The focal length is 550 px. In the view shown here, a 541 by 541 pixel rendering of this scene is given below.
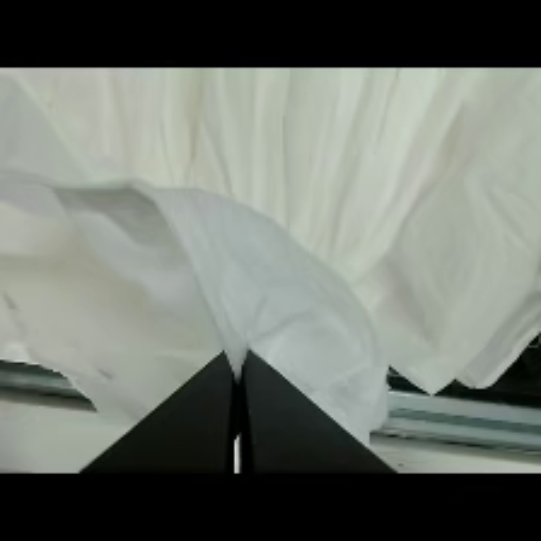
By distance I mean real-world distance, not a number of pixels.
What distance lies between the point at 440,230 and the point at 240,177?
12.4 centimetres

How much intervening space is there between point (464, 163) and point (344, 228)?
0.253ft

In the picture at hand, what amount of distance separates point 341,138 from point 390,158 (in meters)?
0.031

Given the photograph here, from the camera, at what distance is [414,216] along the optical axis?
0.338m

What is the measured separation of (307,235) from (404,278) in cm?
6.8

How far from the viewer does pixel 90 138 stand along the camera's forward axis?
33.7 cm

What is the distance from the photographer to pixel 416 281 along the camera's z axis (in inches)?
13.52

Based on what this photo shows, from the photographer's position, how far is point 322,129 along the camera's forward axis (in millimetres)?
318

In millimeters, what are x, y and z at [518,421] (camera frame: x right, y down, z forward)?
(234, 100, 460)

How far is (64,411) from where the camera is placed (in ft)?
1.480

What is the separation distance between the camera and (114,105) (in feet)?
1.097

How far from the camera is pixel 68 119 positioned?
0.336 m

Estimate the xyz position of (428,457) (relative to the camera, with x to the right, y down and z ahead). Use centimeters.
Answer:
(16.2, 13.2, 46.5)

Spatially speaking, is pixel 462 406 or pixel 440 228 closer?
pixel 440 228

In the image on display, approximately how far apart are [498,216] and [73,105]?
0.258 metres

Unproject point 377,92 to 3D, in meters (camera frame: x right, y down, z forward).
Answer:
(0.080, -0.116, 0.311)

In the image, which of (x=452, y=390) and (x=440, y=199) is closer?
(x=440, y=199)

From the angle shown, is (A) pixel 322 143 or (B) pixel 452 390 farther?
(B) pixel 452 390

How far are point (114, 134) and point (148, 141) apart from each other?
0.069ft

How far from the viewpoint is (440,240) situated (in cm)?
33.1

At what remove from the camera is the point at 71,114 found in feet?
1.104
